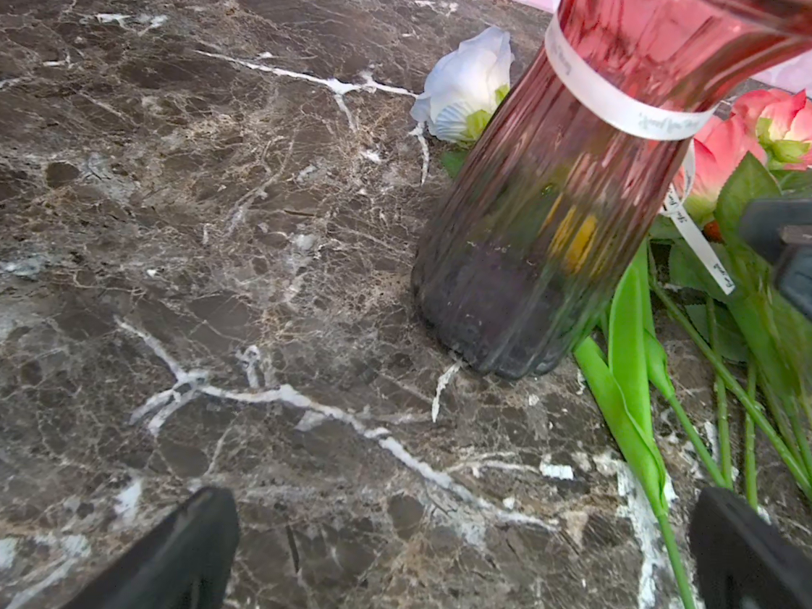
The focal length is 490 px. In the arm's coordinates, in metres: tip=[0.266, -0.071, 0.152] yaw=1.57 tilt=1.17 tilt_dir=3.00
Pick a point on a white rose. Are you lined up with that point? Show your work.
White rose: pixel (471, 77)
Going straight down, the gripper lands at: (357, 586)
Error right in the picture ~ 0.028 m
Error up in the picture ~ 0.243 m
Picture right, in the arm's axes = (cos(yaw), sin(yaw)) = (cos(1.57), sin(1.57)) = (0.001, 1.000)
Picture up, in the arm's axes = (-sin(yaw), cos(yaw)) = (-1.000, 0.001)
Move = error right * picture right + error up * picture up = 0.028 * (0.001, 1.000) + 0.243 * (-1.000, 0.001) = (-0.243, 0.028) m
Goal = tip + move = (0.266, -0.071) + (-0.243, 0.028) = (0.023, -0.043) m
Length of the move = sqrt((-0.243)**2 + 0.028**2) = 0.245 m
Lined up (within 0.02 m)? 0.245 >= 0.02, so no
